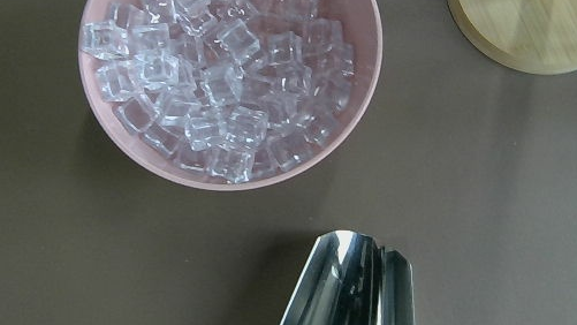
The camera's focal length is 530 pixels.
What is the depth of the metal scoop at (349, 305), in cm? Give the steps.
Physical span ≈ 8.6 cm
Edge pixels: (288, 305), (412, 305)
Span in pixels = 412 - 288 = 124 px
Depth = focal length * physical span / span in pixels = 530 * 8.6 / 124 = 36.8 cm
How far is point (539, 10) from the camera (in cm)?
44.3
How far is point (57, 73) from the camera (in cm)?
44.9
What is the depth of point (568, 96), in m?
0.43
